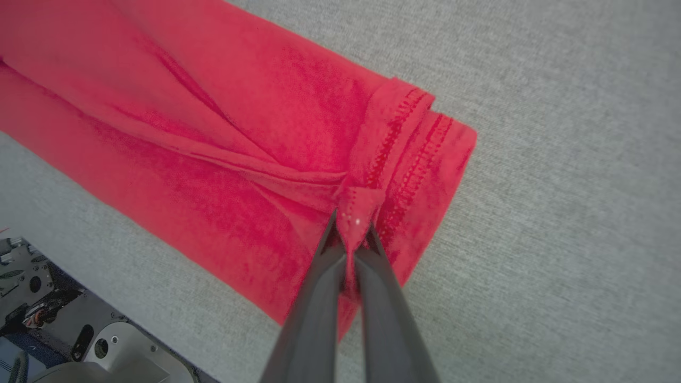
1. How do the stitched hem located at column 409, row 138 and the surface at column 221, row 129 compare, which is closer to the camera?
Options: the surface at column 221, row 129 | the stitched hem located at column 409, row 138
the stitched hem located at column 409, row 138
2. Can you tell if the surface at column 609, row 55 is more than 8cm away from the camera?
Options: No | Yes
Yes
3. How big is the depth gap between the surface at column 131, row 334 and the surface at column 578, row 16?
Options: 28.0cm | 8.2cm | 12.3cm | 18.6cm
28.0cm
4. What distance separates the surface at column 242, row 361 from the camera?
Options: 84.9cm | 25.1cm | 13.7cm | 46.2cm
13.7cm
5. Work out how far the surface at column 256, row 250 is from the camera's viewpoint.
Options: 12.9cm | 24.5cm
12.9cm
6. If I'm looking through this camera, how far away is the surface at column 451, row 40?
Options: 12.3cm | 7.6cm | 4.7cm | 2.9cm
12.3cm
